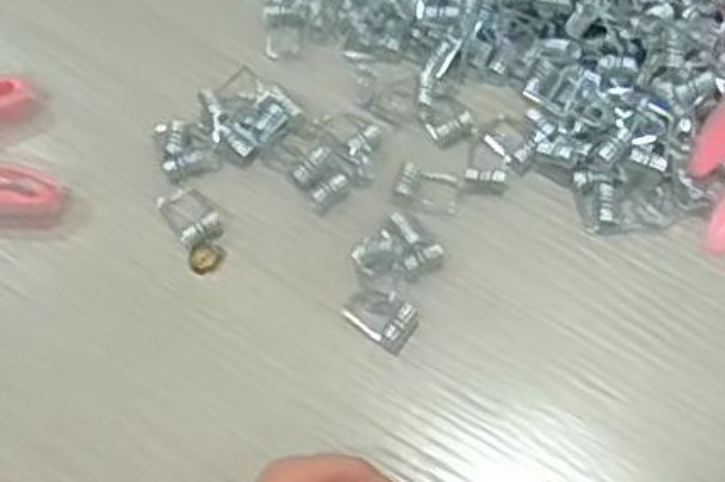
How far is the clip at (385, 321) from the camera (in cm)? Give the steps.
Edges: (352, 294), (411, 336)
True span ≈ 2.3 cm
Span in the image = √((411 − 352)² + (336 − 294)²) = 72 px
Focal length ≈ 1040 px
Distance from the camera = focal length × true span / span in the image = 1040 × 2.3 / 72 = 33.2 cm
